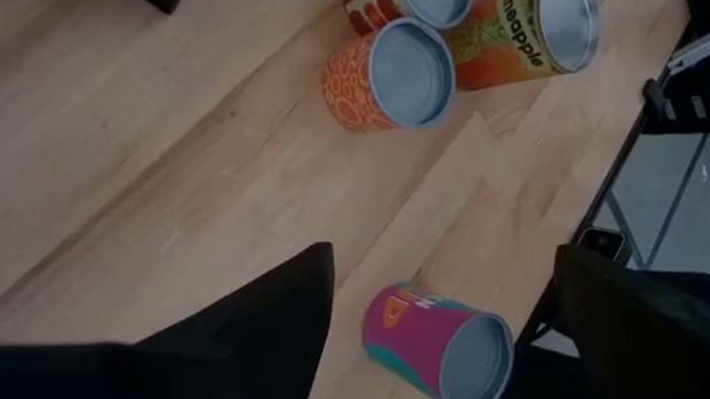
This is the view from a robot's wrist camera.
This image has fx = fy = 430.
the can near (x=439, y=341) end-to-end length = 0.103m.
